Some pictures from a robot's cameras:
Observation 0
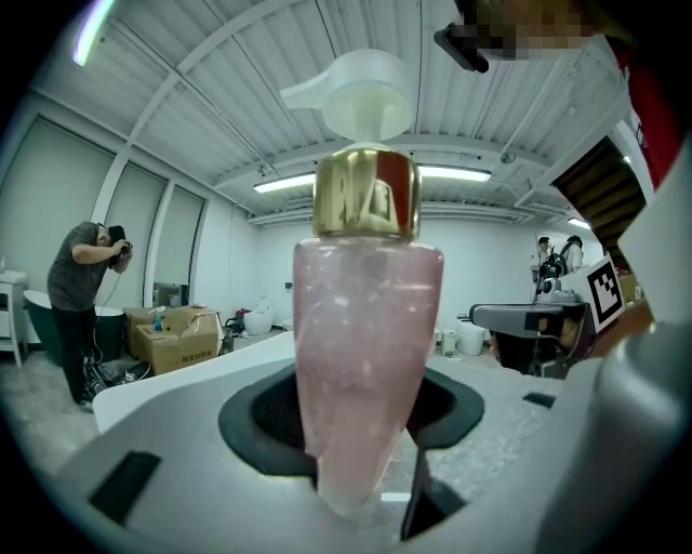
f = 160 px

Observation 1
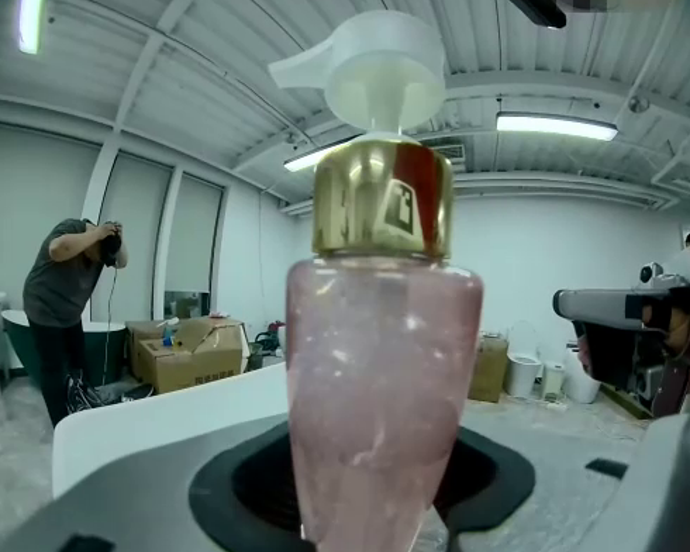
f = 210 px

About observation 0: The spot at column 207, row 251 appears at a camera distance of 2.60 m.
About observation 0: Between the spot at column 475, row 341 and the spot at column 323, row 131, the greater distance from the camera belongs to the spot at column 475, row 341.
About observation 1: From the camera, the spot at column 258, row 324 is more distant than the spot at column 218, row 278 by 0.55 m.
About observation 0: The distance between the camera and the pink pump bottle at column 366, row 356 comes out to 0.09 m.
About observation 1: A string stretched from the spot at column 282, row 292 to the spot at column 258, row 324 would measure 0.80 m.
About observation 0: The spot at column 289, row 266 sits 3.70 m from the camera.
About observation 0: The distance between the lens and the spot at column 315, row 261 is 0.09 m.
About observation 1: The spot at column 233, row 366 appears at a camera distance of 1.69 m.
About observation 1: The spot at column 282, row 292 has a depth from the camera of 4.12 m.
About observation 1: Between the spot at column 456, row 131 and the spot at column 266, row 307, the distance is 3.87 m.
